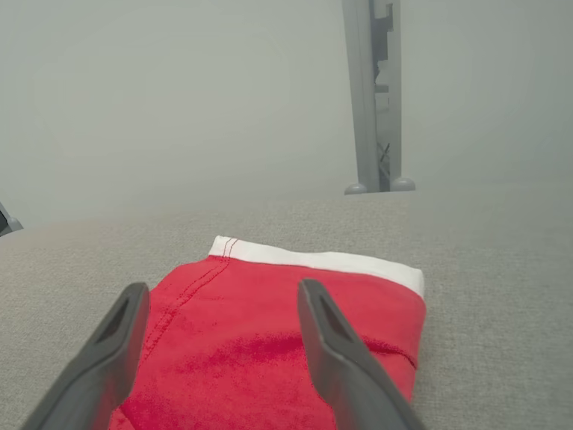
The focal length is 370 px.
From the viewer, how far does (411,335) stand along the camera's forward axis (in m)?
0.18

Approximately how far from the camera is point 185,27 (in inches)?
24.38

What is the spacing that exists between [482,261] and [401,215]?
0.09 m

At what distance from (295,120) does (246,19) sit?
170 mm

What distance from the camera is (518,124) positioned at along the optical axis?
1.978ft

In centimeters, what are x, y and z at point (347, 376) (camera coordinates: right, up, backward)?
(1.3, -3.4, -7.7)

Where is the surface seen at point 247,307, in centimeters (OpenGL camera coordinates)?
(-2.0, -4.8, -18.9)

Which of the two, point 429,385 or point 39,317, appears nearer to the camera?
point 429,385

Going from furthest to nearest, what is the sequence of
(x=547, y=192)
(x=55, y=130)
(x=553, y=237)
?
(x=55, y=130)
(x=547, y=192)
(x=553, y=237)

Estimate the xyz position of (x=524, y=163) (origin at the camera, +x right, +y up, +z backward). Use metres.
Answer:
(0.351, 0.074, -0.627)

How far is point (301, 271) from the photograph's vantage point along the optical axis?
0.21 m

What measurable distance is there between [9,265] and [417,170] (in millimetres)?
637

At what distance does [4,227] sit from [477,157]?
1600 millimetres

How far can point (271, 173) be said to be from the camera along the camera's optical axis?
71.8cm

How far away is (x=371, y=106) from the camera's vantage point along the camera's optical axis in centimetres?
63.9

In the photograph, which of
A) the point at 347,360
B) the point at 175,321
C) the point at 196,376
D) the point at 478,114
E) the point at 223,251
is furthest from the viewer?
the point at 478,114

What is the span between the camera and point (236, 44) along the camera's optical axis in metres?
0.62

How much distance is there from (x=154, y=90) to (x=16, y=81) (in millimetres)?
330

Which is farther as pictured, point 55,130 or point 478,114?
point 55,130

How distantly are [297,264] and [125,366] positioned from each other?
5.87 inches

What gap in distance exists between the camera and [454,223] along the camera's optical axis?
12.65 inches

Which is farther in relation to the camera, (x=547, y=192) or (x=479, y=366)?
(x=547, y=192)

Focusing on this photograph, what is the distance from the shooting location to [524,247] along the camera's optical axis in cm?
28.0
